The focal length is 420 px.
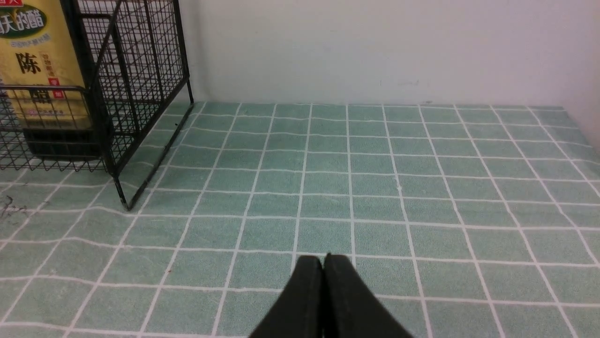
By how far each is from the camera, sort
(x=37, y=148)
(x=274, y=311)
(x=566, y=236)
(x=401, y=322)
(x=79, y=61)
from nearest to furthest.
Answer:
(x=274, y=311), (x=401, y=322), (x=79, y=61), (x=566, y=236), (x=37, y=148)

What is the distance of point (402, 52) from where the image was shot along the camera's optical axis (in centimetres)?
52.5

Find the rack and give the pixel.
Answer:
(140, 94)

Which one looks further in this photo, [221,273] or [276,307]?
[221,273]

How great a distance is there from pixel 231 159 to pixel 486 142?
285 mm

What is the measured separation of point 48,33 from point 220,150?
19.8cm

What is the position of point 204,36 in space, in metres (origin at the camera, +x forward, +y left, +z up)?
(0.526, 0.129, 0.173)

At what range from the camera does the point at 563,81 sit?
536mm

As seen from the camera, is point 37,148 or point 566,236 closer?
point 566,236

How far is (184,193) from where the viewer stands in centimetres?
40.8

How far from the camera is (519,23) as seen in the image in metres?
0.497

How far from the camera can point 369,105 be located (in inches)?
22.15

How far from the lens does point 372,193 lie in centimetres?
40.5

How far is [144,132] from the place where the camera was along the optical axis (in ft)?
1.376

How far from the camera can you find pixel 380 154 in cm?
46.4

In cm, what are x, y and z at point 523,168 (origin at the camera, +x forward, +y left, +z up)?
(43.6, -21.9, 0.9)

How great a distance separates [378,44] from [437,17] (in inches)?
2.85
